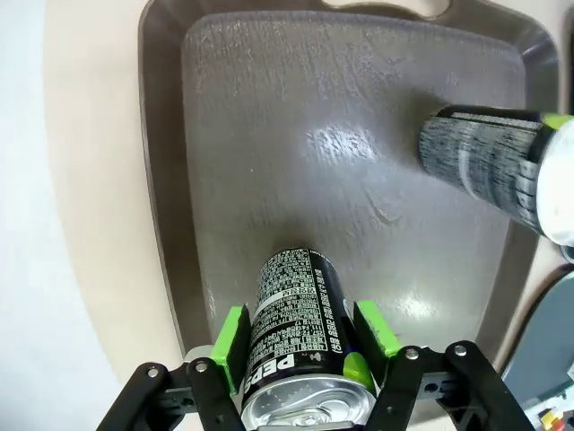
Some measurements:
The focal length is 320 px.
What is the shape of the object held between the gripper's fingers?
Cylindrical

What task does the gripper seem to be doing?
Picking up or placing a can

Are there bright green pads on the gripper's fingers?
Yes, the gripper's fingers have bright green pads.

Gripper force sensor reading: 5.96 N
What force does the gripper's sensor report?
The gripper's sensor reports a force of 5.96 N.

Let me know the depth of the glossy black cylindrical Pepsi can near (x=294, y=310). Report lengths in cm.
~13.0 cm

